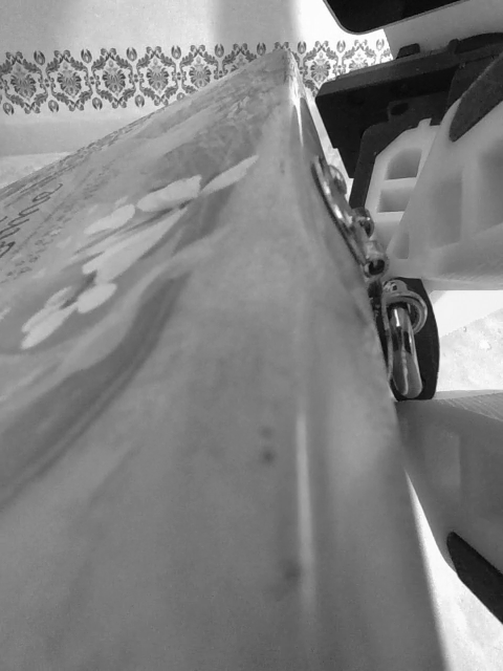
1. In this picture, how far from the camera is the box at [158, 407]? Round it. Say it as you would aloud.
five centimetres
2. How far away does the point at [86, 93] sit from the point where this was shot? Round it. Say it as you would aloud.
fifty-seven centimetres
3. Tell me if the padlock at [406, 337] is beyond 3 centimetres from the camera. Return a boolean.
true
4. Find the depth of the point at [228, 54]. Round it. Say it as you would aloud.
fifty-seven centimetres
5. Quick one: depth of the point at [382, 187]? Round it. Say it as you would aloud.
thirteen centimetres
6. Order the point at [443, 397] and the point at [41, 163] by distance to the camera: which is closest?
the point at [443, 397]
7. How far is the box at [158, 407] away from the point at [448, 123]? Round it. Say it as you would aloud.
six centimetres
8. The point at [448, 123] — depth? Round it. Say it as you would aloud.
six centimetres
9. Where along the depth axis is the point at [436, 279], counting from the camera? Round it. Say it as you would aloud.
seven centimetres
